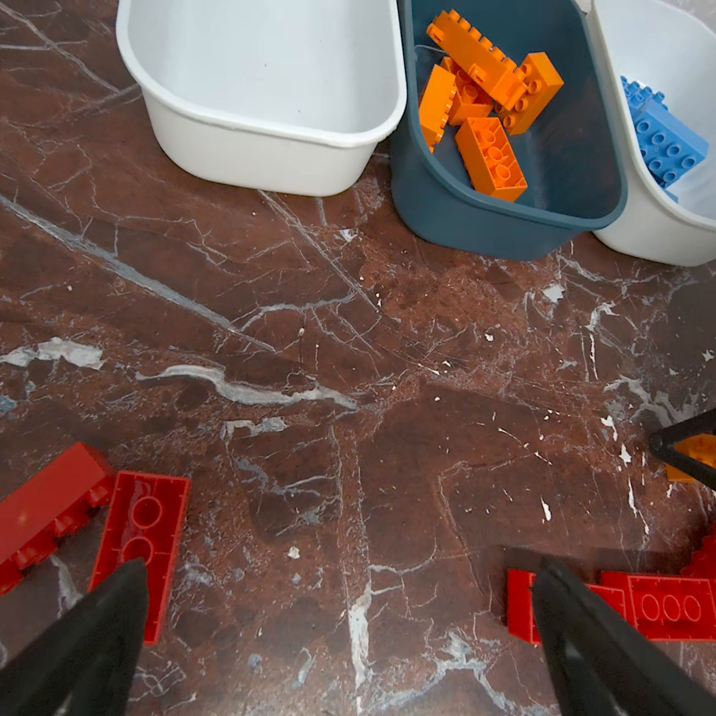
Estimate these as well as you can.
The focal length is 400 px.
<question>Robot self-check: advance 5.1 inches in gripper direction; still short of the white rounded tub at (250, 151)?</question>
<answer>yep</answer>
<question>Robot self-check: advance 5 inches in gripper direction; still short of the small studded orange bricks?</question>
<answer>yep</answer>
<question>In the gripper frame, what's the up/down move from the current aim to the small studded orange bricks? I need it in inches. Digits only. Use signs: + is up.</question>
<answer>3.2</answer>
<question>sideways move needed to align with the small studded orange bricks? I need it in inches. Digits only. Use signs: + is right.</question>
<answer>4.9</answer>
